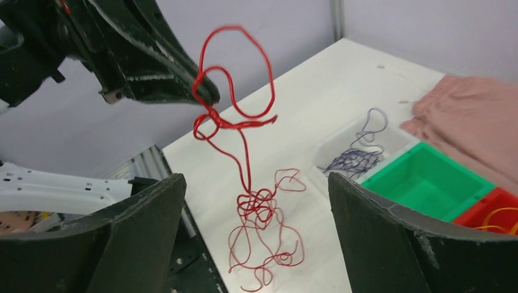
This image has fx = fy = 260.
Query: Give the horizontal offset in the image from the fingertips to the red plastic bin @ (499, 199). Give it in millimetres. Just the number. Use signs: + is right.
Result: 339
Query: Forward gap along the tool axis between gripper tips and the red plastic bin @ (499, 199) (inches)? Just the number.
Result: 4
